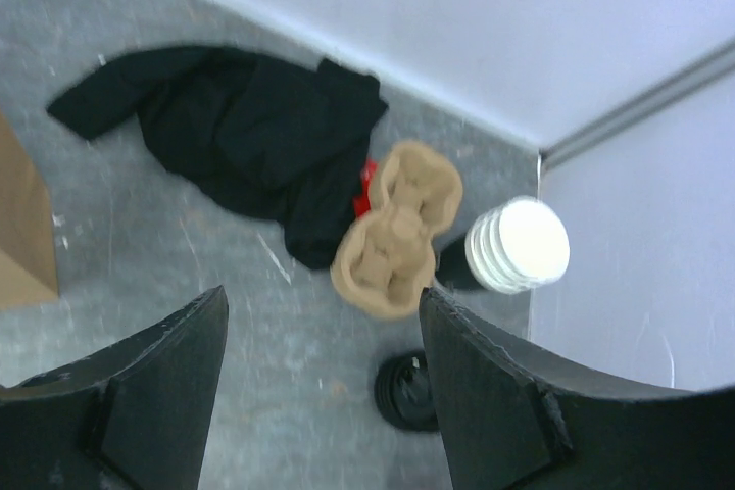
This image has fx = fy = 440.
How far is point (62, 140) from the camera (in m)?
0.481
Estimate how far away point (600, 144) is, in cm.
66.1
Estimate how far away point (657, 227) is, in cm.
53.2
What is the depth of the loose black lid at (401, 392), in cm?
46.3
